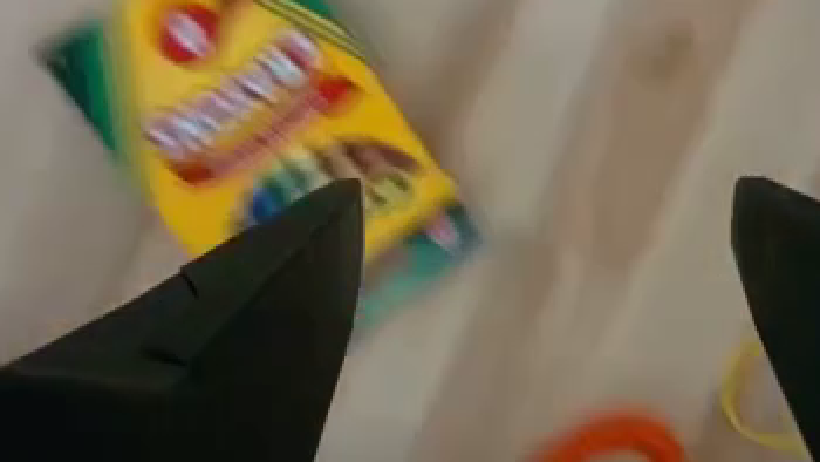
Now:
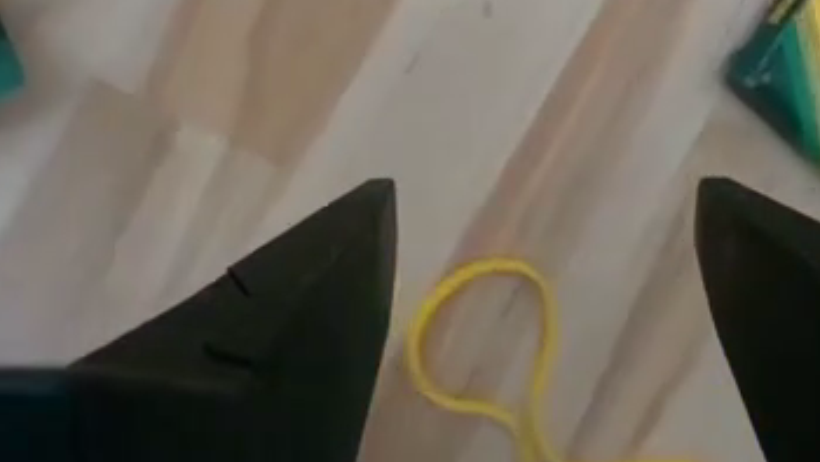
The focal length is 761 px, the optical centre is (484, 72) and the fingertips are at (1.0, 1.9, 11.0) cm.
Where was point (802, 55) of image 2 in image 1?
out of view
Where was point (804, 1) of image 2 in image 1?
out of view
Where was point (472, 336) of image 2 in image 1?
[766, 389]
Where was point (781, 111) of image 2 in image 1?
out of view
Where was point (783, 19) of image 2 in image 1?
out of view
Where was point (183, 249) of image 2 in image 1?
[567, 334]
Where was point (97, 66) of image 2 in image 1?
[512, 222]
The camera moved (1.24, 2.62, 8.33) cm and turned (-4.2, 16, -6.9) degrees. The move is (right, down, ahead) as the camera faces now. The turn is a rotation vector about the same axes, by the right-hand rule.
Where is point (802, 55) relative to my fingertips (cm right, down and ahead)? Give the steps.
In image 1: out of view, so can't triangulate
Depth ≈ 20.1 cm
Right of the camera = (x - centre x) * depth / focal length = (802 - 484) * 20.1 / 761 = 8.4 cm
Down from the camera = (y - centre y) * depth / focal length = (55 - 72) * 20.1 / 761 = -0.4 cm
Offset = (right, down, depth) - fingertips = (8.4, -0.4, 20.1) - (1.0, 1.9, 11.0) = (7.4, -2.3, 9.1) cm
Would the fingertips close on that exact spot? no
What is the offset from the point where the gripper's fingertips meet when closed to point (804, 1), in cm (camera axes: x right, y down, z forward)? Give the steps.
In image 1: out of view, so can't triangulate
Depth ≈ 19.7 cm
Right of the camera = (x - centre x) * depth / focal length = (804 - 484) * 19.7 / 761 = 8.3 cm
Down from the camera = (y - centre y) * depth / focal length = (1 - 72) * 19.7 / 761 = -1.8 cm
Offset = (right, down, depth) - fingertips = (8.3, -1.8, 19.7) - (1.0, 1.9, 11.0) = (7.3, -3.7, 8.7) cm
Would the fingertips close on that exact spot? no
